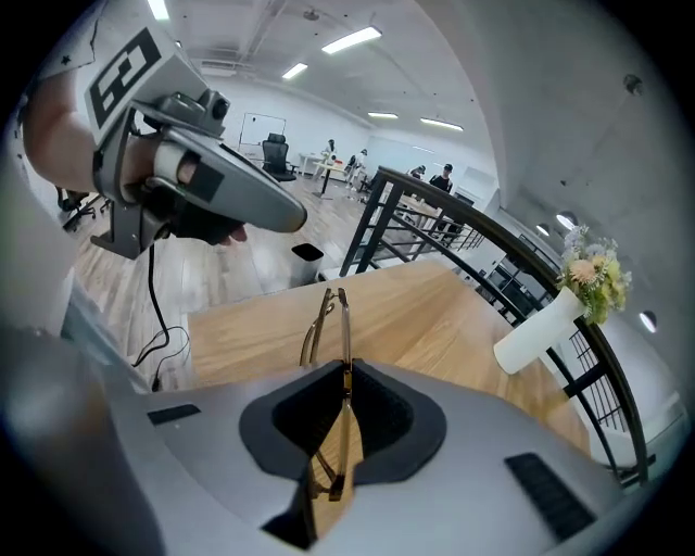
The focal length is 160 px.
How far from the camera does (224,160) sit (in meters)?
0.062

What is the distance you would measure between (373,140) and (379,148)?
0.441 metres

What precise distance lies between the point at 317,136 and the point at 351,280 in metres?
6.084

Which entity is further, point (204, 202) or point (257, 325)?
point (257, 325)

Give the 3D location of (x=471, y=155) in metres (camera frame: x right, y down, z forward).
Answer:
(3.334, -3.318, 3.161)

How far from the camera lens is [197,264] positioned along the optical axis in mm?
1111

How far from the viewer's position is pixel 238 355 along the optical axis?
164 millimetres

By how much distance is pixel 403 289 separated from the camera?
0.386m

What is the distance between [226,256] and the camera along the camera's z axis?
1.300 m

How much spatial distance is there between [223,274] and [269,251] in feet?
1.750

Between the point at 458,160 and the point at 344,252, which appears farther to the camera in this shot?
the point at 458,160

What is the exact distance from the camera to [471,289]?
0.551m

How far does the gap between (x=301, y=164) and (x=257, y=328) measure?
6036mm

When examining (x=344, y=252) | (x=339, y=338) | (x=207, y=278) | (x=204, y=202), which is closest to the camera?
(x=204, y=202)

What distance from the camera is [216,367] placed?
14.4cm

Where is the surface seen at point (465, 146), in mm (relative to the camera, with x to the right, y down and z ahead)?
(3186, -3613, 3146)

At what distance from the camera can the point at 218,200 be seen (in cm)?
7.3

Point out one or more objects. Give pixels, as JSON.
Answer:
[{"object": "dark cable", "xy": [159, 314]}]
